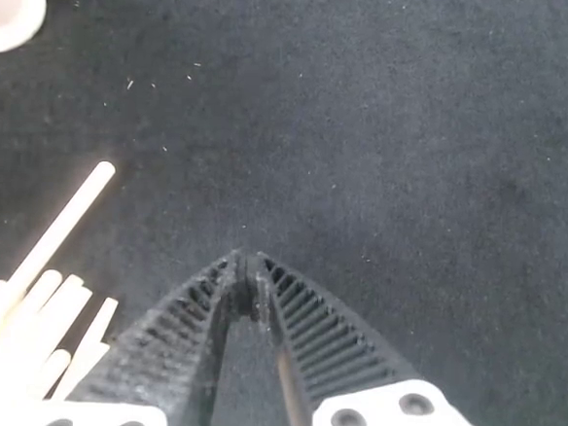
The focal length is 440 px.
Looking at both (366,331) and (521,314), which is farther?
(521,314)

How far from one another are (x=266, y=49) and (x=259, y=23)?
1.1cm

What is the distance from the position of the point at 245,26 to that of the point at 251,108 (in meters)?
0.03

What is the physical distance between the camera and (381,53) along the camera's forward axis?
0.17 metres

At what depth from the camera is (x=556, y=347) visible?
150 millimetres

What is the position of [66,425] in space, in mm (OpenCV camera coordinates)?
(-36, 35, 75)

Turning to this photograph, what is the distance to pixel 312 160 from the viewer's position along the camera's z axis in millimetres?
160

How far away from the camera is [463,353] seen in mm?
150

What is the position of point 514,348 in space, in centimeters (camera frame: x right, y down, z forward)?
(7.8, 4.6, 15.0)

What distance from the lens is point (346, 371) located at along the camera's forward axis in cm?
9.1

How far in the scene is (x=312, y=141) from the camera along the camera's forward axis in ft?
0.53

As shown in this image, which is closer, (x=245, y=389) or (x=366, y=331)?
(x=366, y=331)

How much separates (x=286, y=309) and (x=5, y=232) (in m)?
0.11

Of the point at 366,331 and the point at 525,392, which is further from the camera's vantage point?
the point at 525,392

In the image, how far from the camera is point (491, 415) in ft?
0.48

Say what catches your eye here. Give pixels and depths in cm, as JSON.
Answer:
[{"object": "basket", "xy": [5, 9], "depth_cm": 16.2}]

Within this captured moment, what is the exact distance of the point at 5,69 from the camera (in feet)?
0.54

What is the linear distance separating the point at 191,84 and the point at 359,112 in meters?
0.06
